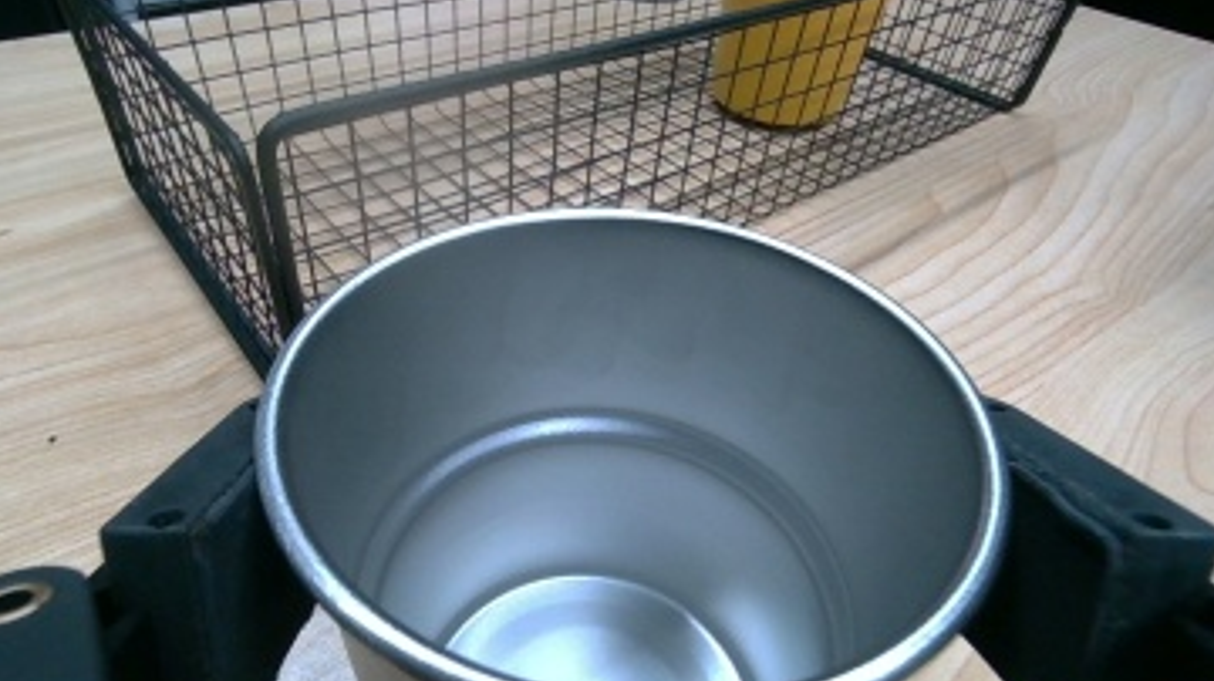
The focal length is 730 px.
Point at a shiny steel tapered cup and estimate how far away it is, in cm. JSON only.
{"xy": [635, 480], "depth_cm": 11.3}
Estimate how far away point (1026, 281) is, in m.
0.251
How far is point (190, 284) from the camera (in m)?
0.224
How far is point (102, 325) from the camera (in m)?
0.209
